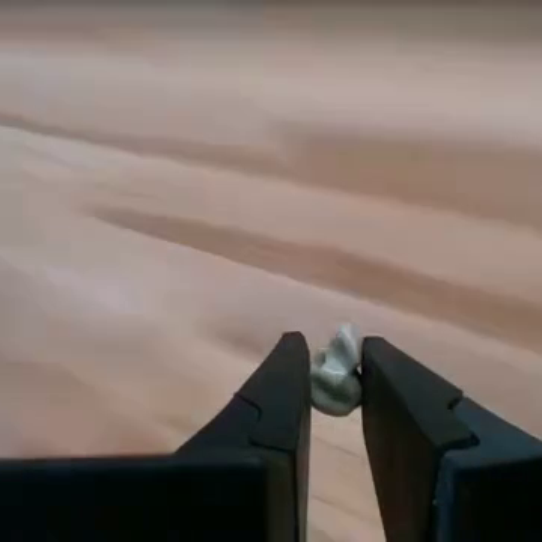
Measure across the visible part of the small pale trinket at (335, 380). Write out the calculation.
Real span ≈ 1.8 cm
Endpoints: (335, 333), (335, 416)
Span in the image = 416 − 333 = 83 px
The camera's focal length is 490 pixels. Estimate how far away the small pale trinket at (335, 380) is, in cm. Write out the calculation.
Depth = focal length × real span ÷ span in the image = 490 × 1.8 ÷ 83 = 10.6 cm
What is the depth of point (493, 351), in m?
0.187
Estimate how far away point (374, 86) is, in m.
0.223
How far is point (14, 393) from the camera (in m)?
0.295
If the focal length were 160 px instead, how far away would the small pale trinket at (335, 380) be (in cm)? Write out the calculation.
Depth = focal length × real span ÷ span in the image = 160 × 1.8 ÷ 83 = 3.5 cm
